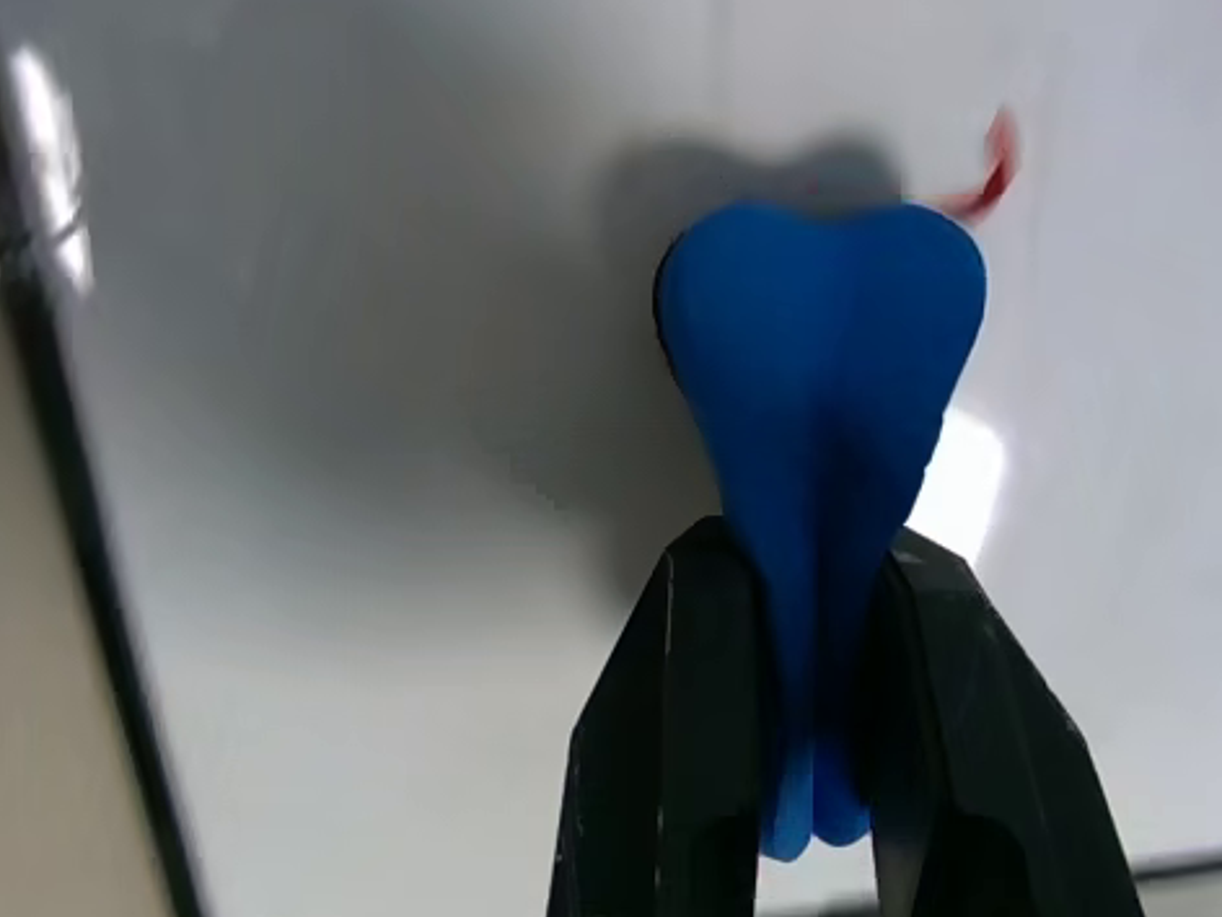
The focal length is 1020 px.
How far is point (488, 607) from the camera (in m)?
0.15
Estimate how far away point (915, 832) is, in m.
0.09
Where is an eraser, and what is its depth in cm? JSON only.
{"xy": [816, 407], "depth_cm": 11.0}
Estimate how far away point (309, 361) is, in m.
0.13
